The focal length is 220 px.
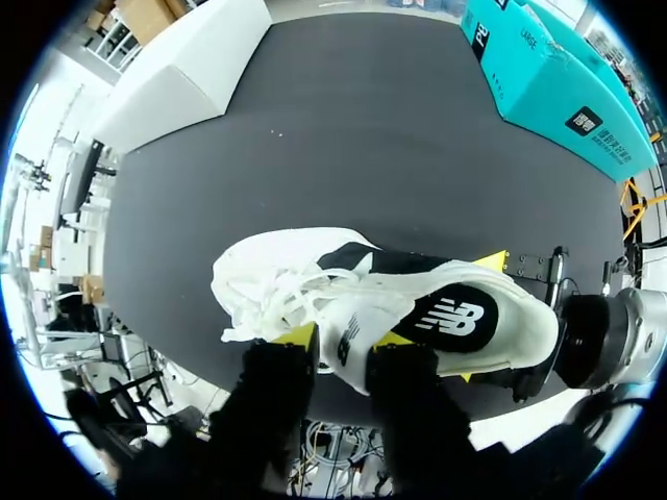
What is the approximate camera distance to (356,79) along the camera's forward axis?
23.4cm

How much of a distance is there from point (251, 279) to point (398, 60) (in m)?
0.34

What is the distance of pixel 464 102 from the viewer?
0.688 ft

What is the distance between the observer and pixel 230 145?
0.25m

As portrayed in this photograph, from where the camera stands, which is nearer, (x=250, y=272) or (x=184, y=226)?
(x=250, y=272)

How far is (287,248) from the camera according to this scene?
180mm

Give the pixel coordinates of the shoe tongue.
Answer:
[360, 314]

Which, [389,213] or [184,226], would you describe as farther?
[184,226]

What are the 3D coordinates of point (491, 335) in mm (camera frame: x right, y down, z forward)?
(136, 80, 147)

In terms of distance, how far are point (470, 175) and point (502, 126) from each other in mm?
110

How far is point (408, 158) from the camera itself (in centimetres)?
21.6

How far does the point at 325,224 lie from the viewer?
22.3 centimetres

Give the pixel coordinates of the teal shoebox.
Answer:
(552, 88)

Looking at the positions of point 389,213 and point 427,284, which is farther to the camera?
point 389,213

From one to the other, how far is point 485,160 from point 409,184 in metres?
0.11

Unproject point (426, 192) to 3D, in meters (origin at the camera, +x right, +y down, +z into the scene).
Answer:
(0.092, -0.055, 0.210)

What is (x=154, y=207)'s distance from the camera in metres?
0.27

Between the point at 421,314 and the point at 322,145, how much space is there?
202mm

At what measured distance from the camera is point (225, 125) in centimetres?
26.0
